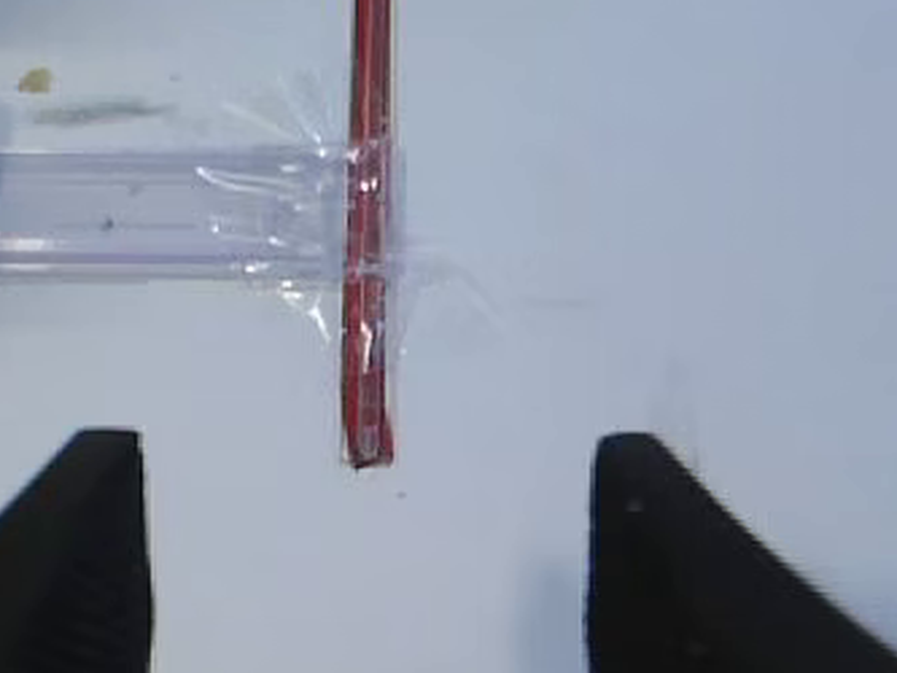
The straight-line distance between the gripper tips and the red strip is 10.0 inches.
